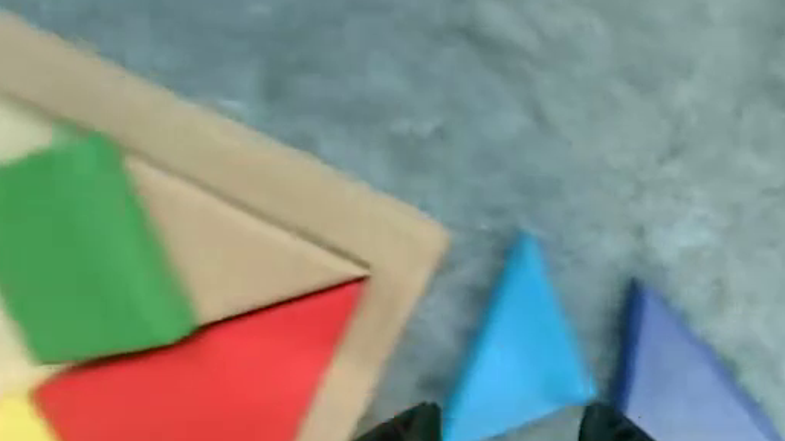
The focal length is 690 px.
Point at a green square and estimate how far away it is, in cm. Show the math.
Pixel: (78, 243)
Endpoints: (26, 155), (118, 353)
Apparent size = sqrt((118 - 26)^2 + (353 - 155)^2) = 218 px
Real size ≈ 3.6 cm
Distance = focal length * real size / apparent size = 690 * 3.6 / 218 = 11.4 cm
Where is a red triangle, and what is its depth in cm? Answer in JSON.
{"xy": [209, 405], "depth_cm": 13.4}
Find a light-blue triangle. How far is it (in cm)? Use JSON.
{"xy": [516, 344], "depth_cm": 13.0}
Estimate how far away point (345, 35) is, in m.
0.120
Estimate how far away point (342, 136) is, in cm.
12.6
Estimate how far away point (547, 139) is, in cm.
12.5
